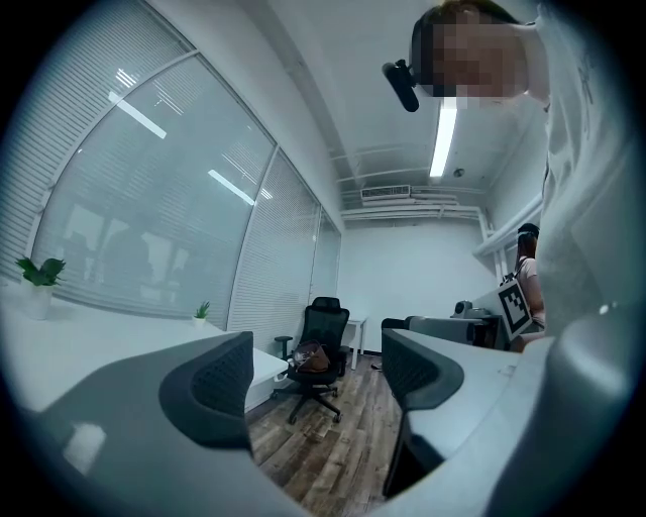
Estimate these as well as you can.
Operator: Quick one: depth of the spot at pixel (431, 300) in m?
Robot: 2.3 m from the camera.
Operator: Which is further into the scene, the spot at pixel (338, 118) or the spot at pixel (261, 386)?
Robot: My answer is the spot at pixel (338, 118).
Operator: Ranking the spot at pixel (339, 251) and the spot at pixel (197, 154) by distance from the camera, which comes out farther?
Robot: My answer is the spot at pixel (339, 251).
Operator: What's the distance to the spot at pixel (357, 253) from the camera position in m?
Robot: The depth is 3.1 m.
